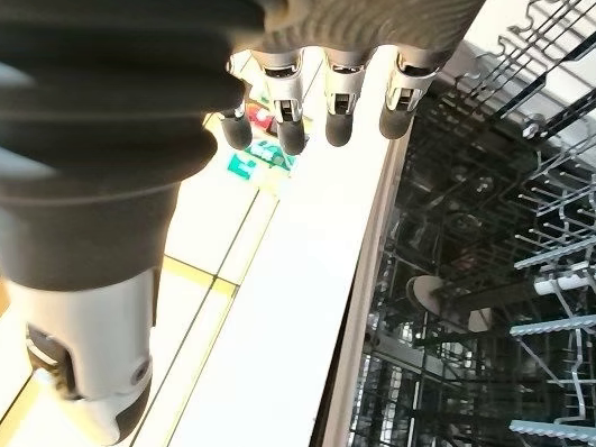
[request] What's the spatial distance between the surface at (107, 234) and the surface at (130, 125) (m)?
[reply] 0.017 m
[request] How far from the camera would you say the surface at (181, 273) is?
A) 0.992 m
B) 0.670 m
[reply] B) 0.670 m
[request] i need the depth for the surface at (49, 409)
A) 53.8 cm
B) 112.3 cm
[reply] A) 53.8 cm
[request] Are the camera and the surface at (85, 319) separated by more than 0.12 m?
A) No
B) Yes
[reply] A) No
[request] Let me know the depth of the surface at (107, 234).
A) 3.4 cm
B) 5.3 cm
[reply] B) 5.3 cm
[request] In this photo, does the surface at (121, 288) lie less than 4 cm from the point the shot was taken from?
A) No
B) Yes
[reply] A) No
